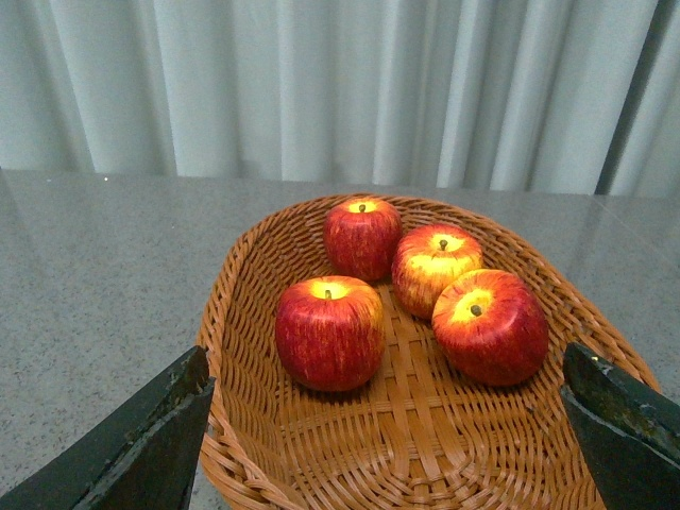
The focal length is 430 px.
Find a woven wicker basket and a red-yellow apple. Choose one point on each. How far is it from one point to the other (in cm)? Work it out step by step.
Woven wicker basket: at (423, 438), depth ≈ 24.5 cm
Red-yellow apple: at (438, 252), depth ≈ 31.2 cm
Offset across the image ≈ 11.2 cm
Depth offset = 31.2 - 24.5 = 6.7 cm
Distance = sqrt(offset across the image^2 + depth offset^2) = sqrt(11.2^2 + 6.7^2) = 13.1 cm
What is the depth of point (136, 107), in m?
0.65
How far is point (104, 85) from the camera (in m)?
0.61
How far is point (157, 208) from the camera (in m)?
0.55
